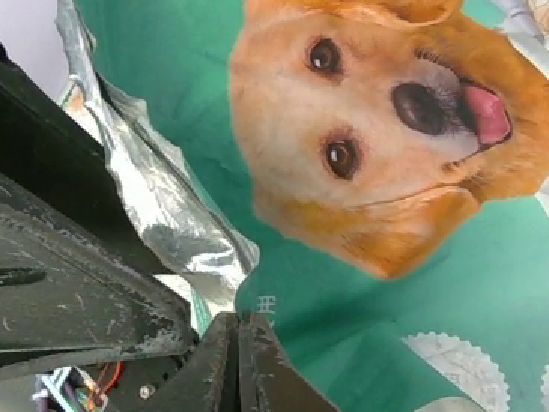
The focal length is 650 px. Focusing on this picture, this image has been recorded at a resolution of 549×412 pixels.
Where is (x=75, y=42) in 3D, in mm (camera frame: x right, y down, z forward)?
(-48, -39, 157)

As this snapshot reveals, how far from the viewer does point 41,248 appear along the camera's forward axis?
5.29 inches

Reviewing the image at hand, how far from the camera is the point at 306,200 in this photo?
7.89 inches

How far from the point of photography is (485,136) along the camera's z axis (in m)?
0.219

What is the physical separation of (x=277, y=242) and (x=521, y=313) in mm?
87

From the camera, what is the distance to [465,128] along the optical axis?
8.58 inches

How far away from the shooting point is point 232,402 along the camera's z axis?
0.321ft

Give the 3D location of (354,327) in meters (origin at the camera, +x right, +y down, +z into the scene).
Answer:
(0.025, 0.038, 0.202)

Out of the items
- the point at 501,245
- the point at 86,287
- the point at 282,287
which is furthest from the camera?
the point at 501,245

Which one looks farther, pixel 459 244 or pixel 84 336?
pixel 459 244

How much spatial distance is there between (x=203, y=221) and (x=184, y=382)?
0.060 m

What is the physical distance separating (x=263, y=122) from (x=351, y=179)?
32 millimetres

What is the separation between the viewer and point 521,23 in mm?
457

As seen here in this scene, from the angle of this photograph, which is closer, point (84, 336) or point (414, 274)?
point (84, 336)

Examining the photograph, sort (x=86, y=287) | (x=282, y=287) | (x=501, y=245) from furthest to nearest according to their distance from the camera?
(x=501, y=245) > (x=282, y=287) > (x=86, y=287)

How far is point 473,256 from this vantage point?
21.4cm

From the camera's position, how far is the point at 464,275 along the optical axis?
0.701 ft

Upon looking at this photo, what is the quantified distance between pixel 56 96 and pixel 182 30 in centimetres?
60.1

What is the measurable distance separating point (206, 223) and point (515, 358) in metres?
0.121

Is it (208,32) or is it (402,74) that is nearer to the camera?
(208,32)

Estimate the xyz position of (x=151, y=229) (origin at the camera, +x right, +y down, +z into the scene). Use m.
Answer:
(-0.029, 0.006, 0.152)

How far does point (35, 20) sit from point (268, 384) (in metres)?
0.720

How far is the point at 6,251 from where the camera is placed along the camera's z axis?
0.442 feet
